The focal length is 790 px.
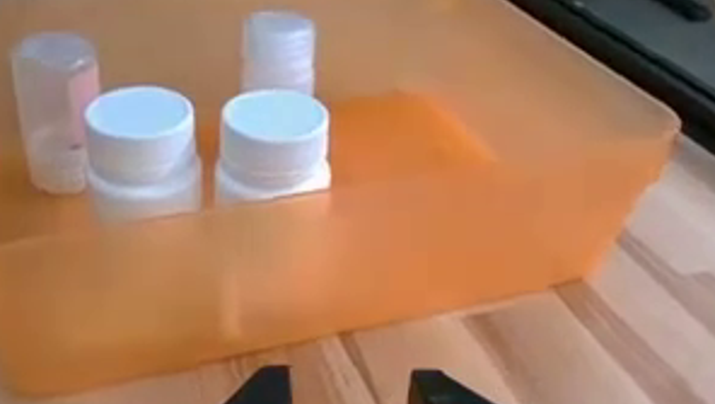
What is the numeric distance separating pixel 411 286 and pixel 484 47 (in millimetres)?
162

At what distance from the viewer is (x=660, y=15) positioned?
2980 millimetres

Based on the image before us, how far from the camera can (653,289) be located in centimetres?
31.8

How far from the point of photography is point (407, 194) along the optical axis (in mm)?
244

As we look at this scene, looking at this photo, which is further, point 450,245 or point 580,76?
point 580,76

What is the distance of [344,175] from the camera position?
0.362 metres

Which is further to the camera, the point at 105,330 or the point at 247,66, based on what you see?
the point at 247,66

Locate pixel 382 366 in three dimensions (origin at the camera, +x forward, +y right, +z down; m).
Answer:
(0.268, 0.008, 0.057)

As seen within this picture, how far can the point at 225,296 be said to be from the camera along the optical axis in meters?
0.242

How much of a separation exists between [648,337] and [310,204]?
0.144 m

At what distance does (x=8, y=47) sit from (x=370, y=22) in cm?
17.7

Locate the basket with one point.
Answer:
(298, 262)

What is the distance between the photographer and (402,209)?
24.8cm

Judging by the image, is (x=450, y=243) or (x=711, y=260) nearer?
(x=450, y=243)

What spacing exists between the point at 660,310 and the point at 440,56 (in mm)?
181

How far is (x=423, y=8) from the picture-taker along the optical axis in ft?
1.373

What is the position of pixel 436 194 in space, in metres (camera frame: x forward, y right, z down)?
(0.250, 0.024, -0.002)

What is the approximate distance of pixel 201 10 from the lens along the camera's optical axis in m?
0.371
